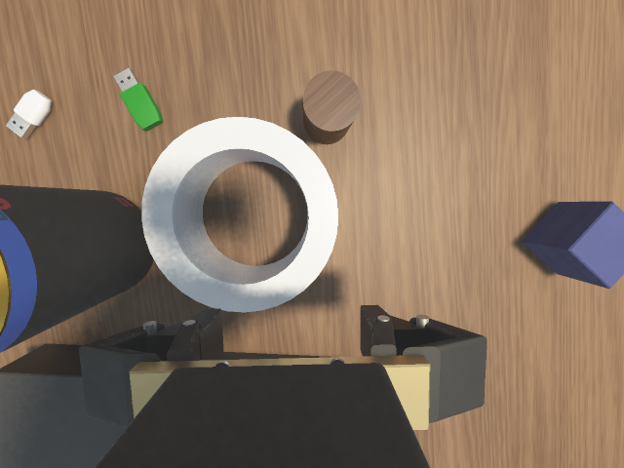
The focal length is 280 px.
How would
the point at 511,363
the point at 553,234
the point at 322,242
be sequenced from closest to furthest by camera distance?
the point at 322,242
the point at 553,234
the point at 511,363

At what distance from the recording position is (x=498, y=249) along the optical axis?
215mm

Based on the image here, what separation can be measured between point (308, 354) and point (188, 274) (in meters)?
0.113

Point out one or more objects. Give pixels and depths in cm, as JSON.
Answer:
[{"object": "cylinder", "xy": [330, 106], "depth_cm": 16.3}, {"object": "block", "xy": [582, 241], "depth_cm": 17.5}, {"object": "USB stick", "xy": [138, 100], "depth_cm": 18.9}, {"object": "can", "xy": [63, 255], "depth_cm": 12.6}]

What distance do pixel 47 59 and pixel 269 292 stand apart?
21.7cm

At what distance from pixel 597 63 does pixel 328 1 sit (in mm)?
195

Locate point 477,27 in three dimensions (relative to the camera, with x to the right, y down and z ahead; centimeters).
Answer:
(11.4, -14.3, 19.7)

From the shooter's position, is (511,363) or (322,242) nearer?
(322,242)

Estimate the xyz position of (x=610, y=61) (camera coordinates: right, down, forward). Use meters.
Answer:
(0.212, -0.122, 0.202)

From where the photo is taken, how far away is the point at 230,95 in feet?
0.647

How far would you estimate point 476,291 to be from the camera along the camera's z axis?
0.715 ft

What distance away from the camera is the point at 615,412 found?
233mm

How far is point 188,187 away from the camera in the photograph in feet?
0.558

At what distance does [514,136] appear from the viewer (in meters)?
0.206

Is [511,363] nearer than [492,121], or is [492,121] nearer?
[492,121]

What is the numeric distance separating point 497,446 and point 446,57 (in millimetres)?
305

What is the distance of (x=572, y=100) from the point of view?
20.4cm

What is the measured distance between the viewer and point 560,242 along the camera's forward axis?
18.5 cm
